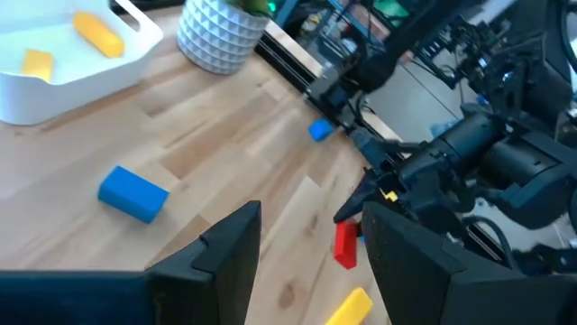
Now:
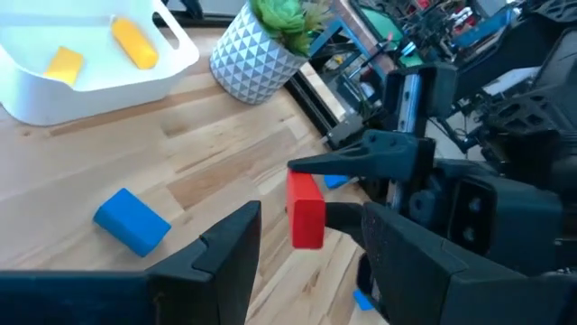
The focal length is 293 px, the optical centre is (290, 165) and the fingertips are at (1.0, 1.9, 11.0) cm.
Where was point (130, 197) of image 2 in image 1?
[126, 173]
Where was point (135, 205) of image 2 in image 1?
[133, 179]
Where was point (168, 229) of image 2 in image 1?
[167, 196]
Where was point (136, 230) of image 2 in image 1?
[138, 201]
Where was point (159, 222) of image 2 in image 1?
[158, 191]
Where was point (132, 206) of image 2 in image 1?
[130, 180]
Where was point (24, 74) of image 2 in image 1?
[1, 75]
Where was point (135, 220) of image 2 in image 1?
[135, 191]
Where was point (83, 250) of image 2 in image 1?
[95, 225]
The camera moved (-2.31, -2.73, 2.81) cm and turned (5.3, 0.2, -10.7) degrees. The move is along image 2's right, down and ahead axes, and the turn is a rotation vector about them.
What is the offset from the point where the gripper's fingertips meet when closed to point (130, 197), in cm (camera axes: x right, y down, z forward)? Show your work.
Same point in image 1: (126, 173)
Lens distortion: small
With the camera's turn undone = (126, 173) rotated by (-5.3, -0.2, 10.7) degrees = (123, 169)
Shift in y = 169 - 197 = -28 px
Pixels from centre = 169 - 165 = 4 px
Depth = (focal length * move down - pixels from centre * move ahead) / shift = (293 * (-2.73) - 4 * 2.81) / (-28) = (-799.89 - 11.24) / (-28) = -811.13 / (-28) = 29.0 cm
Right of the camera ≈ -16.0 cm
Down from the camera ≈ 3.2 cm
From the fingertips = (right, down, depth) - fingertips = (-16.0, 3.2, 29.0) - (1.0, 1.9, 11.0) = (-17.0, 1.3, 18.0) cm
Between the fingers? no
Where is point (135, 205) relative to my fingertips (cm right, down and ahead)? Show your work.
Same point in image 1: (133, 179)
Lens distortion: small
With the camera's turn undone = (133, 179) rotated by (-5.3, -0.2, 10.7) degrees = (129, 176)
Shift in y = 176 - 205 = -29 px
Pixels from centre = 176 - 165 = 11 px
Depth = (focal length * move down - pixels from centre * move ahead) / shift = (293 * (-2.73) - 11 * 2.81) / (-29) = (-799.89 - 30.91) / (-29) = -830.8 / (-29) = 28.6 cm
Right of the camera = (x - centre x) * depth / focal length = (135 - 290) * 28.6 / 293 = -15.1 cm
Down from the camera = (y - centre y) * depth / focal length = (205 - 165) * 28.6 / 293 = 3.9 cm
From the fingertips = (right, down, depth) - fingertips = (-15.1, 3.9, 28.6) - (1.0, 1.9, 11.0) = (-16.1, 2.0, 17.6) cm
Between the fingers? no
